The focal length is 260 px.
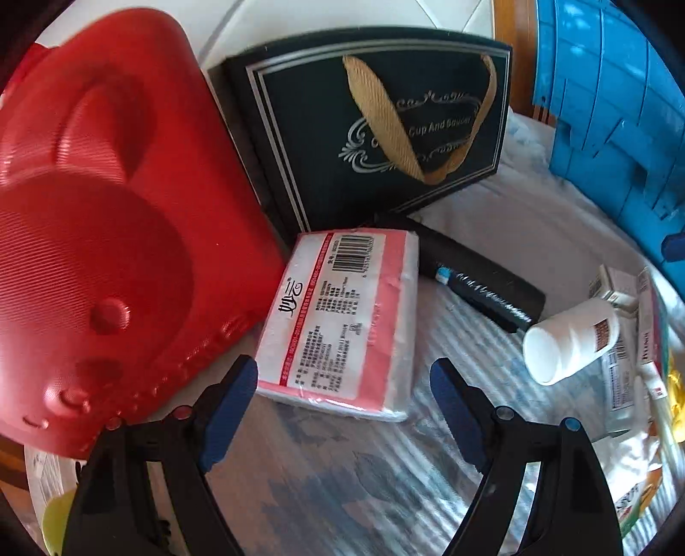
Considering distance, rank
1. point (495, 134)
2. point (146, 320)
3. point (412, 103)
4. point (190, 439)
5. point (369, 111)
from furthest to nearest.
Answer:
point (495, 134) > point (412, 103) > point (369, 111) > point (146, 320) > point (190, 439)

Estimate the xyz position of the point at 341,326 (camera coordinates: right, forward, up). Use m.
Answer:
(0.001, 0.133, -0.019)

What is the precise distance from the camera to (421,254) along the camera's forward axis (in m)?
0.192

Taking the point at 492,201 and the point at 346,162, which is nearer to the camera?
the point at 346,162

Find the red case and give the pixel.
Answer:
(106, 256)

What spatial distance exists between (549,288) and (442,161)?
0.150m

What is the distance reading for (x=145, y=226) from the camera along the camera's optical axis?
0.083m

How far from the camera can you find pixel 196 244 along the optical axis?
0.109 m

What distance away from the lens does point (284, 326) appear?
140mm

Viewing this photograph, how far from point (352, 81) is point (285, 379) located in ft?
0.546

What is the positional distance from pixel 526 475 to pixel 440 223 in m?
0.225

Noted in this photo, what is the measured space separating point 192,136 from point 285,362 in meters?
0.114

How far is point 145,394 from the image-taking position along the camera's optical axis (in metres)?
0.132

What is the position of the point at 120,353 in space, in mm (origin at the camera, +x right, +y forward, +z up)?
(-107, 92, -31)

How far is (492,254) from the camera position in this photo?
206 millimetres

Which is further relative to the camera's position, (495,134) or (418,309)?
(495,134)

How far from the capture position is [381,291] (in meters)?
0.141

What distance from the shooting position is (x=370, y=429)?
0.148 metres
